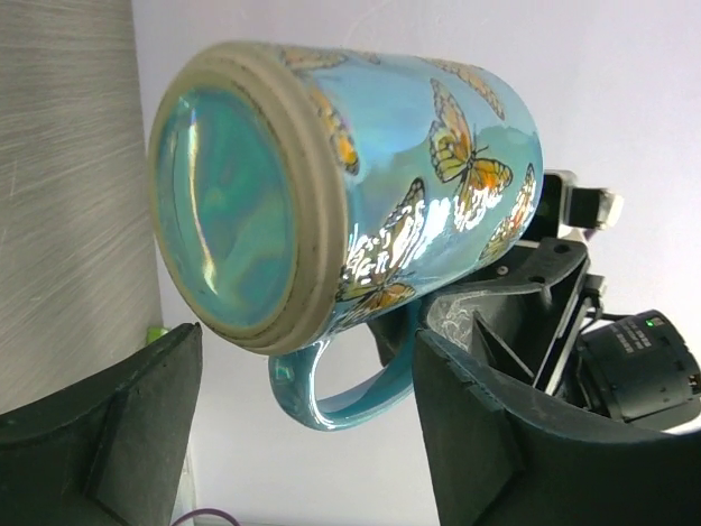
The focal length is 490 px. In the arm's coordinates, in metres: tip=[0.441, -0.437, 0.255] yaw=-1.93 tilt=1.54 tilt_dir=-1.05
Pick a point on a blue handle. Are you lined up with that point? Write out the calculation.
Blue handle: at (341, 412)
Where the gripper would land if it went straight down: left of the image
Gap right in the image ≈ 0.021 m
Gap up in the image ≈ -0.031 m
Image right, in the arm's axes = (cos(yaw), sin(yaw)) = (cos(-1.93), sin(-1.93)) = (-0.352, -0.936)
Image up, in the arm's axes = (-sin(yaw), cos(yaw)) = (0.936, -0.352)
Move = gap right × image right + gap up × image up = 0.021 × (-0.352, -0.936) + (-0.031) × (0.936, -0.352) = (-0.036, -0.009) m
Goal = tip + move = (0.441, -0.437) + (-0.036, -0.009) = (0.405, -0.446) m
Distance to move = √((-0.036)² + (-0.009)²) = 0.037 m
Lined up (within 0.02 m)? 0.037 ≥ 0.02, so no
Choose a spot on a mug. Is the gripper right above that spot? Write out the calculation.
Mug: at (347, 165)
Where the gripper would land if it went straight down: left of the image
Gap right in the image ≈ -0.051 m (measured parallel to the ground, though from here the point appears right of the landing spot)
Gap up in the image ≈ 0.039 m
Image right, in the arm's axes = (cos(yaw), sin(yaw)) = (cos(-1.93), sin(-1.93)) = (-0.352, -0.936)
Image up, in the arm's axes = (-sin(yaw), cos(yaw)) = (0.936, -0.352)
Move = gap right × image right + gap up × image up = -0.051 × (-0.352, -0.936) + 0.039 × (0.936, -0.352) = (0.054, 0.034) m
Goal = tip + move = (0.441, -0.437) + (0.054, 0.034) = (0.495, -0.403) m
Distance to move = √(0.054² + 0.034²) = 0.064 m
Lined up (within 0.02 m)? 0.064 ≥ 0.02, so no
